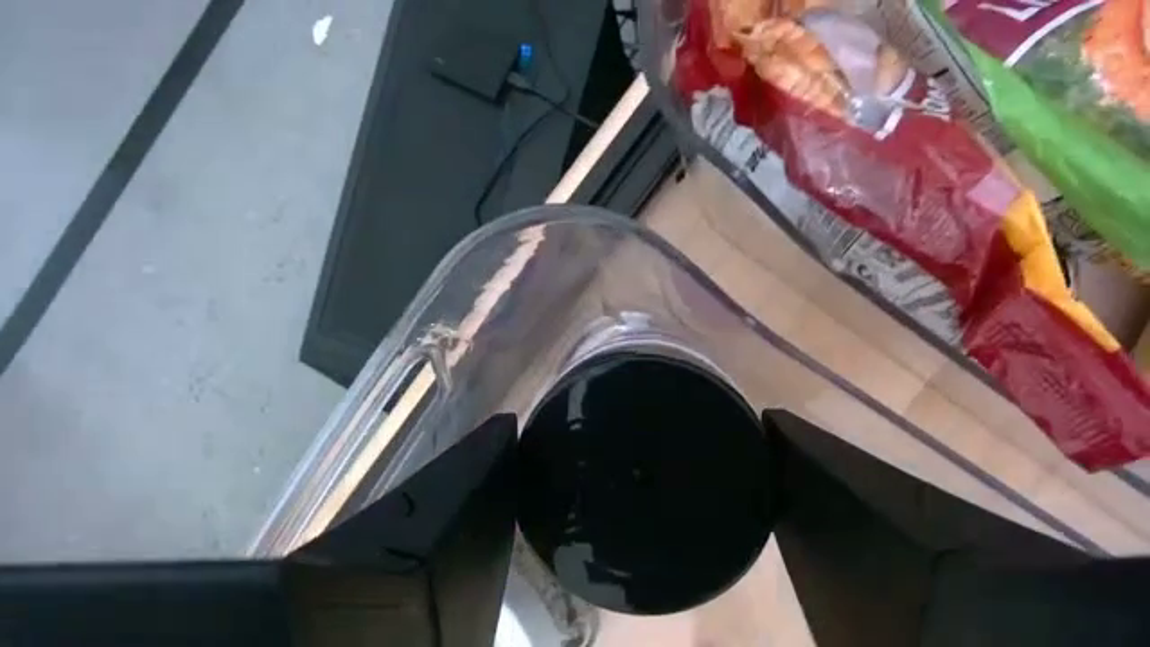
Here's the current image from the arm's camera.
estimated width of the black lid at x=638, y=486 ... 39 millimeters
